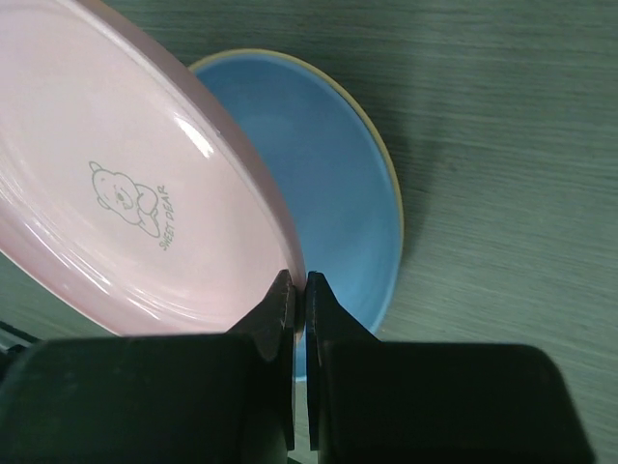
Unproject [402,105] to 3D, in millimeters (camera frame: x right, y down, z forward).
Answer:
(54, -74, 222)

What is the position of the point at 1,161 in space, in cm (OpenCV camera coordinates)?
(-15.1, -3.4, 18.2)

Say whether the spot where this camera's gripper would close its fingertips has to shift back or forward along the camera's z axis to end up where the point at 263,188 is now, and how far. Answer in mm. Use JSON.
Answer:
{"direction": "back", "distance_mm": 36}

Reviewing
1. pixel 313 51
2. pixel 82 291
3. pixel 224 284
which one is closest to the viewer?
pixel 224 284

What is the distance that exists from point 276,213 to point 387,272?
108 millimetres

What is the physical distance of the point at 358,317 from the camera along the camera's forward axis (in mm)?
222

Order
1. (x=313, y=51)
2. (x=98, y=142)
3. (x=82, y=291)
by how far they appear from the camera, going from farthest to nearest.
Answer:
(x=313, y=51)
(x=82, y=291)
(x=98, y=142)

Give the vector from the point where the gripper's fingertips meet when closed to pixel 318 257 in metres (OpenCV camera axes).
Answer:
(0.008, -0.001, 0.102)

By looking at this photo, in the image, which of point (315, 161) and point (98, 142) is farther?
point (315, 161)

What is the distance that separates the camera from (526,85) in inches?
7.73

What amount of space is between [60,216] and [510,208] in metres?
0.247

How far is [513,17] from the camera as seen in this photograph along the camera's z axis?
0.627ft

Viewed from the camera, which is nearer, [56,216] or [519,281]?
[56,216]

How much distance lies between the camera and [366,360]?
0.034 m

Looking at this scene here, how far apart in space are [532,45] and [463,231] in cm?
10.4

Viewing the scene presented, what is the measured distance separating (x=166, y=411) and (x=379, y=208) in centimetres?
19.4

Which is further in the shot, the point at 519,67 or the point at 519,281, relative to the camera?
the point at 519,281

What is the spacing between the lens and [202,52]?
262 millimetres

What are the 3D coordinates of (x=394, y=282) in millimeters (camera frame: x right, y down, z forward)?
(45, 27, 203)

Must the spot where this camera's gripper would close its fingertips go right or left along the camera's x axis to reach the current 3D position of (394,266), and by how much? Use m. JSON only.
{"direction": "right", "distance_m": 0.048}

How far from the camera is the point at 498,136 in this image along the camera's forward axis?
20.7cm

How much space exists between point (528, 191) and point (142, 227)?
20.4 cm

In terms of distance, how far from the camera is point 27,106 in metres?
0.154

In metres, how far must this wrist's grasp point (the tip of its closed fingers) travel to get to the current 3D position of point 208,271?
0.054

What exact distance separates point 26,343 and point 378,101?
47.4cm

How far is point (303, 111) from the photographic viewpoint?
223mm

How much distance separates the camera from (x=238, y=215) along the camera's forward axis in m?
0.147
